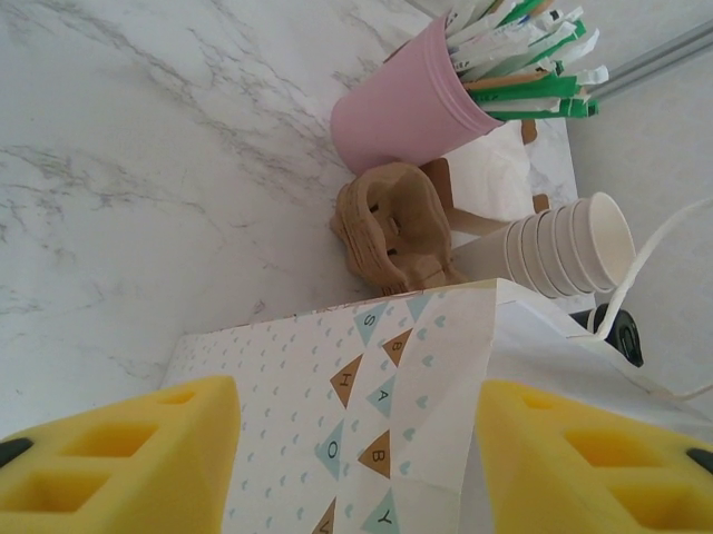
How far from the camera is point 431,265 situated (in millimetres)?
398

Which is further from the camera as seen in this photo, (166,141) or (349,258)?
(349,258)

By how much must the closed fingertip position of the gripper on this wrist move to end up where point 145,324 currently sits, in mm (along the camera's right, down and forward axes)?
(-151, 12, 215)

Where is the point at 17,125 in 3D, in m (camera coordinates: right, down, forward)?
(-0.224, -0.094, 0.286)

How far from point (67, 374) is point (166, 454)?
268 millimetres

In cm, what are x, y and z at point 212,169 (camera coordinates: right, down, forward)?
(-12.0, -8.1, 36.5)

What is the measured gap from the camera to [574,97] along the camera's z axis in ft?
1.061

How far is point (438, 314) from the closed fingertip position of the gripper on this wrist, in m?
0.058

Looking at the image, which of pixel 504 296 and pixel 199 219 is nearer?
pixel 504 296

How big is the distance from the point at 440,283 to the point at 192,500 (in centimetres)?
34.9

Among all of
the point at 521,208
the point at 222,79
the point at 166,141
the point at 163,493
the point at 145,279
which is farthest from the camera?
the point at 521,208

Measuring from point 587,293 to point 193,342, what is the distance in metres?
0.335

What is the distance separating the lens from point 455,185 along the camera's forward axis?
48.1 cm

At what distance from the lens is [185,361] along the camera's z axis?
0.949ft

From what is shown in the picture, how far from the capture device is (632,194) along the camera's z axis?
2.568 ft

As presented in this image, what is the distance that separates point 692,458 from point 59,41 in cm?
40.9

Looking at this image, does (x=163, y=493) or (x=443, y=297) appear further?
(x=443, y=297)

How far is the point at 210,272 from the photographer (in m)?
0.347

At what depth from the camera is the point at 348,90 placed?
1.589ft

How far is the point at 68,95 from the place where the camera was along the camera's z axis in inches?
12.13

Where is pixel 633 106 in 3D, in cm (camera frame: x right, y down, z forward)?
(51.8, -29.7, 79.8)

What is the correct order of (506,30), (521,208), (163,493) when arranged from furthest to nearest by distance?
(521,208), (506,30), (163,493)

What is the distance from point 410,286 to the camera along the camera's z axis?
38.2cm

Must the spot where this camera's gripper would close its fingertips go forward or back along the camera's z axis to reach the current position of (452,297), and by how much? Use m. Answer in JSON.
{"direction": "forward", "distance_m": 0.050}

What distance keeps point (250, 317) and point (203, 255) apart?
0.063m

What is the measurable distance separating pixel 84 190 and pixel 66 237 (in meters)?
0.036

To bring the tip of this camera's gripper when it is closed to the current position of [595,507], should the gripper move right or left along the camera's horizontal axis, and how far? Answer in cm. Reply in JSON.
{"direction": "right", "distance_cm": 2.8}
